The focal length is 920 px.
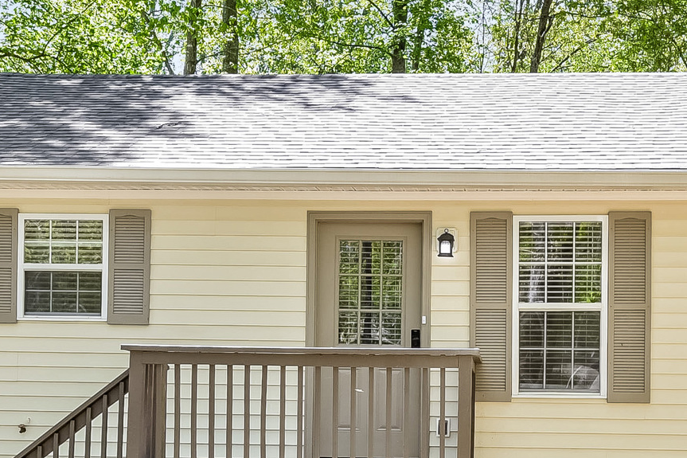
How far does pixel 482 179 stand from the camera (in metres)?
6.68

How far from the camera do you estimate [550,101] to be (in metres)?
8.57

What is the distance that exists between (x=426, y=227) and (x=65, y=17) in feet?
36.7

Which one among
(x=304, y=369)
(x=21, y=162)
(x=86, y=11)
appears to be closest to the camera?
(x=304, y=369)

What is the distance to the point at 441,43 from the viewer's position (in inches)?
747

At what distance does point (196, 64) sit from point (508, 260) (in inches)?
535

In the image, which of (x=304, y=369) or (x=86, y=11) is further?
(x=86, y=11)

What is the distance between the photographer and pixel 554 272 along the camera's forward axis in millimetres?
6909

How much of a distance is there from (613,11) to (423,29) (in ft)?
13.4

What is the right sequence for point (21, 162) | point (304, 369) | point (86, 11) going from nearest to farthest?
point (304, 369) < point (21, 162) < point (86, 11)

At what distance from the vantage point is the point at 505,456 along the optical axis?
679 centimetres

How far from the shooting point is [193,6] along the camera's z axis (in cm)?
1793

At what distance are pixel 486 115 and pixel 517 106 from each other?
43 centimetres

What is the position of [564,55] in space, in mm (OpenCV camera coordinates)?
(4812, -3733, 20310)

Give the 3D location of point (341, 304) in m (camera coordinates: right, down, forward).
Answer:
(-0.01, 0.60, 7.30)

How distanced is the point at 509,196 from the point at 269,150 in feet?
6.23

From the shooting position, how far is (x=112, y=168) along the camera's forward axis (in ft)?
22.7

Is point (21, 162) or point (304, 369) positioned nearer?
point (304, 369)

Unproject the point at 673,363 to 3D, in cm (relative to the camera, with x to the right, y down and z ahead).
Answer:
(248, 100, 671)

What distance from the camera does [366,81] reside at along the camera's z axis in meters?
9.62

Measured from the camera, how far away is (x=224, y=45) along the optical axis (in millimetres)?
19083

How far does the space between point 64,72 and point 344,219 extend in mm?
10230
